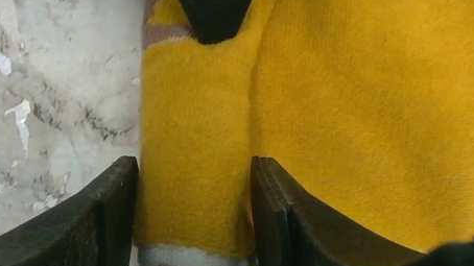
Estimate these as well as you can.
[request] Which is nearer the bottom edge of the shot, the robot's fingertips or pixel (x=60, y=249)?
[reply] pixel (x=60, y=249)
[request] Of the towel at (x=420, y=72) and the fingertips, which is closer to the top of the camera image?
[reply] the towel at (x=420, y=72)
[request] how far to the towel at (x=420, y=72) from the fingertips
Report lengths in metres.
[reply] approx. 0.086 metres
